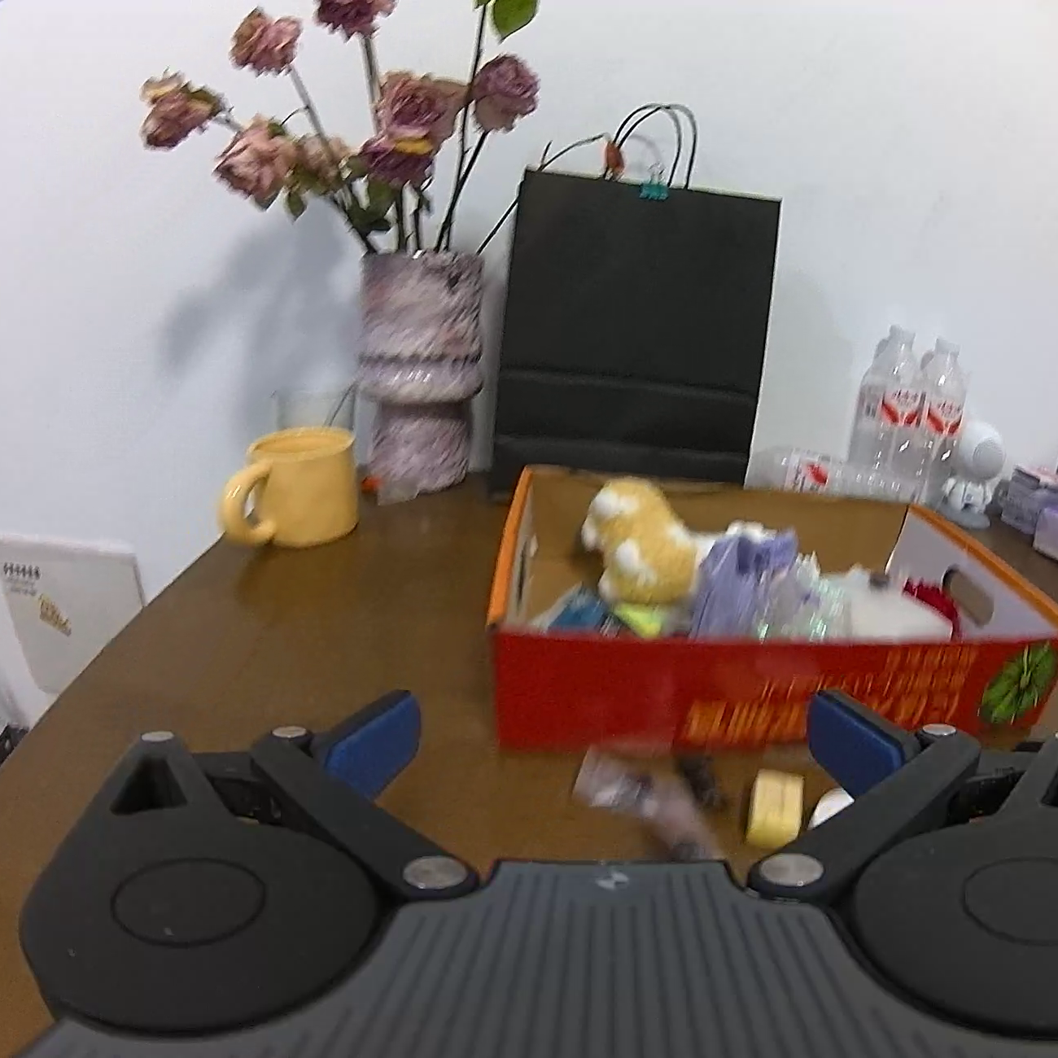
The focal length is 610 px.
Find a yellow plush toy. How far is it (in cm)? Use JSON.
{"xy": [644, 541], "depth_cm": 37.9}
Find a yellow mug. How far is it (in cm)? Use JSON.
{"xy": [300, 475], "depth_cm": 43.0}
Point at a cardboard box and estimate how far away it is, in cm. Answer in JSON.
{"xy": [567, 688], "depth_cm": 25.6}
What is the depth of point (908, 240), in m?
0.622
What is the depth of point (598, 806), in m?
0.247
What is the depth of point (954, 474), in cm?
70.8
